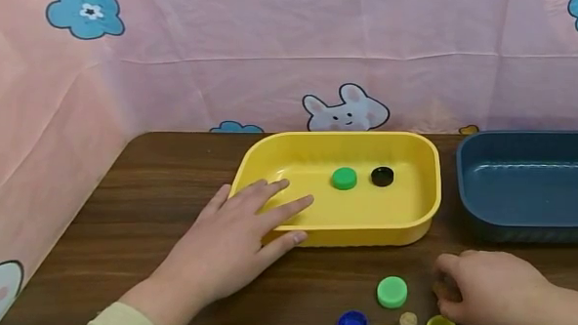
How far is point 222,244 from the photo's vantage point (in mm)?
512

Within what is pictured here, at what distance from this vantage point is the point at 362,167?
668mm

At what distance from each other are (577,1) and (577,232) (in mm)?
304

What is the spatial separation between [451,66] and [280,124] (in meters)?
0.282

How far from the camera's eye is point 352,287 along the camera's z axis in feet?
1.811

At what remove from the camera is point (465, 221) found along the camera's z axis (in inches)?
22.86

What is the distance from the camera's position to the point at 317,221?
0.601 meters

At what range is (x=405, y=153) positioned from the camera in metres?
0.648

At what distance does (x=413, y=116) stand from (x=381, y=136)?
0.068 metres

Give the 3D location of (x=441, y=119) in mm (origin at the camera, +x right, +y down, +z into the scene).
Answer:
(220, -66, 673)

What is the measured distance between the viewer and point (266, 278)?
58.5 centimetres

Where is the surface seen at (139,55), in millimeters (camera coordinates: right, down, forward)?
(-189, -158, 681)

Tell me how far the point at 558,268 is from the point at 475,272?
158 mm

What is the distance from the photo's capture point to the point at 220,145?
76.8cm

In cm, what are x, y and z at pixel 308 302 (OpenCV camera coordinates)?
(2.5, 16.6, 55.6)

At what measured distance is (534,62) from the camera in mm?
555
